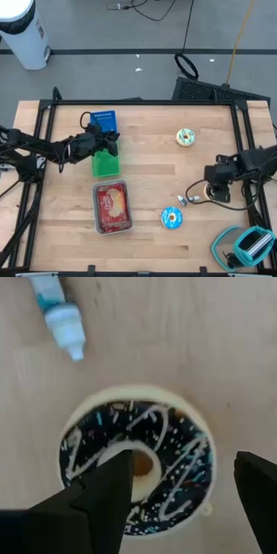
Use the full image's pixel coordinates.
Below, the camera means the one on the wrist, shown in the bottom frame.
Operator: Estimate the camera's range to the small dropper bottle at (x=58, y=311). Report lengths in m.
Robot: 0.133 metres
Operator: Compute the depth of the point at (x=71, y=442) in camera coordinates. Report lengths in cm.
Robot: 12.4 centimetres
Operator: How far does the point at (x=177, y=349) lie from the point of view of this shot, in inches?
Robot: 5.4 inches
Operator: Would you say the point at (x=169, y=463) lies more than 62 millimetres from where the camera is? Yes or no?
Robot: yes
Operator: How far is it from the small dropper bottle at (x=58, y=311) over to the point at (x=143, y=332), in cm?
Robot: 4.6 centimetres
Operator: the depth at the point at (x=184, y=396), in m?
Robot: 0.141 metres
